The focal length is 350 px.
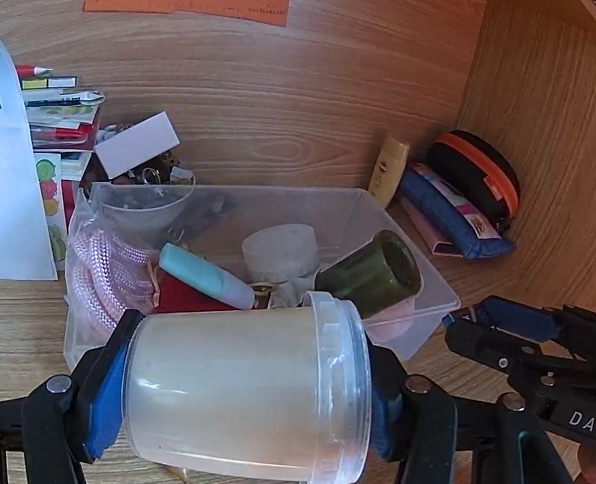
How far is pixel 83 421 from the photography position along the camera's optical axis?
0.201ft

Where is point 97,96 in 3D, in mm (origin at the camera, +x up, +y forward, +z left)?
(115, 223, 154)

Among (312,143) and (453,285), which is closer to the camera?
(453,285)

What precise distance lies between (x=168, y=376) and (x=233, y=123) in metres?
0.338

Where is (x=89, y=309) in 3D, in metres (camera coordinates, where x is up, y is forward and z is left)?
(-0.034, 0.146, 0.100)

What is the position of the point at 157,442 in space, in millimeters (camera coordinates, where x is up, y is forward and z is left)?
(-54, 77, 35)

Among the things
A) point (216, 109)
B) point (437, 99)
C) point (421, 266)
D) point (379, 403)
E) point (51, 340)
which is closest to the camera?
point (379, 403)

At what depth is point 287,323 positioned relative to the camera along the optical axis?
96 mm

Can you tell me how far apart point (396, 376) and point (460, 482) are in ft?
0.669

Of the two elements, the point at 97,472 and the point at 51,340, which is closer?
the point at 97,472

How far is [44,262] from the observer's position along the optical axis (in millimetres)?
233

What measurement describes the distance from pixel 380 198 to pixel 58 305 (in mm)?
406

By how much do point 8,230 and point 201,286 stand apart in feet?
0.549

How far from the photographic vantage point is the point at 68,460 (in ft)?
0.150

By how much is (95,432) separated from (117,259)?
0.119m

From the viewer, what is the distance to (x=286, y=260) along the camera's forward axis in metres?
0.283

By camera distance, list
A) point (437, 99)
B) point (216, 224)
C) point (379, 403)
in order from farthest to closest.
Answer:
point (437, 99) > point (216, 224) > point (379, 403)

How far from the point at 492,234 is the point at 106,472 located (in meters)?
0.461

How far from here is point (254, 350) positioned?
8.8 centimetres

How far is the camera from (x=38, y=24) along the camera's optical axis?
0.211 meters

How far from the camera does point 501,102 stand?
0.416 metres

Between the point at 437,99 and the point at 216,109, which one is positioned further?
the point at 437,99

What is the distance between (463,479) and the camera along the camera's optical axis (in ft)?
0.638
